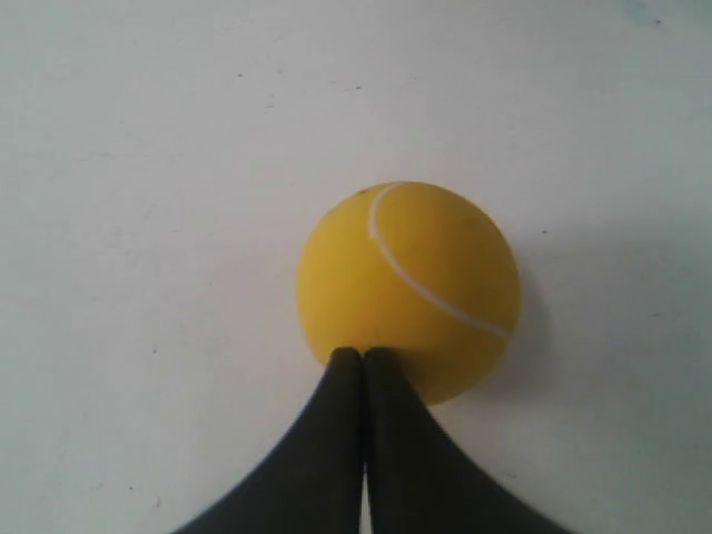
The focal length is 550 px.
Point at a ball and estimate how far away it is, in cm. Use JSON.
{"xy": [406, 269], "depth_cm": 11.6}
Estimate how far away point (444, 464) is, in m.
0.07
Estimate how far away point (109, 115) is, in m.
0.22
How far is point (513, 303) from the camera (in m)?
0.13
